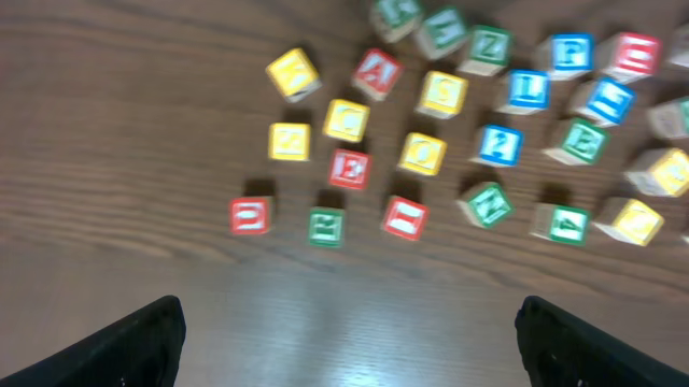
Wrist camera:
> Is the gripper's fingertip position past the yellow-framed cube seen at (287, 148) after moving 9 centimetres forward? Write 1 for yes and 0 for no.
0
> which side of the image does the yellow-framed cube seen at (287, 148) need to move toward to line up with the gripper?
Right.
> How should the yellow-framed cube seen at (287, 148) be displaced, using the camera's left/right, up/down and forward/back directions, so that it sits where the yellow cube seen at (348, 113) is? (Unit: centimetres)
Right: 5.1 centimetres, then up: 2.9 centimetres, then back: 0.3 centimetres.
